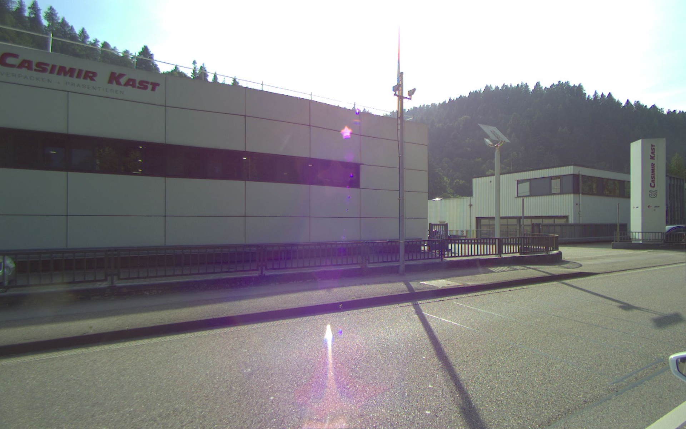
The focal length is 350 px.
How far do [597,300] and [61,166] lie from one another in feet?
51.9

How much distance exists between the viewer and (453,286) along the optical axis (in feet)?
23.7

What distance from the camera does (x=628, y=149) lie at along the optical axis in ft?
71.0

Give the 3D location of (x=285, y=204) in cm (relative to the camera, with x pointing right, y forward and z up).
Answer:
(-271, 1584, 54)

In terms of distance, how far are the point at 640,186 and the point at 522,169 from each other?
12.3 metres

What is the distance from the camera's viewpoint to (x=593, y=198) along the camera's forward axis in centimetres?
3130

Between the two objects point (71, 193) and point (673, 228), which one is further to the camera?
point (673, 228)

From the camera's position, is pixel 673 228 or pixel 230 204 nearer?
pixel 230 204

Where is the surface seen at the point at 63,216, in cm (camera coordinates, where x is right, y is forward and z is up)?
(-966, 1205, 3)

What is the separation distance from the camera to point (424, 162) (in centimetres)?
2059

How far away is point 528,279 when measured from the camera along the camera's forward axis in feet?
27.5

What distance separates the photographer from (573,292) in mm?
7191

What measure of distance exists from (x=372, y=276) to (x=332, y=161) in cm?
1035

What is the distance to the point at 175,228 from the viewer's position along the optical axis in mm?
13787

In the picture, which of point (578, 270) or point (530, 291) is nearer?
point (530, 291)

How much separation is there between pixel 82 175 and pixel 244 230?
19.4 ft

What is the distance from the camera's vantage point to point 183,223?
13.9 meters

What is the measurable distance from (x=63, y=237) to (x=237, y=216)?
5.85 meters

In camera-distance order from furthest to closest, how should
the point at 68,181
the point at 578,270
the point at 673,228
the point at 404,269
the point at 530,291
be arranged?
the point at 673,228 → the point at 68,181 → the point at 578,270 → the point at 404,269 → the point at 530,291

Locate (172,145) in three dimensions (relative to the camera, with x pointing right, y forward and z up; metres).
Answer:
(-6.85, 13.93, 2.73)

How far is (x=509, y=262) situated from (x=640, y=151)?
16.7 m

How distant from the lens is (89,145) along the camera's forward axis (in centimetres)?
1256

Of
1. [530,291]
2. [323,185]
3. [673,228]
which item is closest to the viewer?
[530,291]
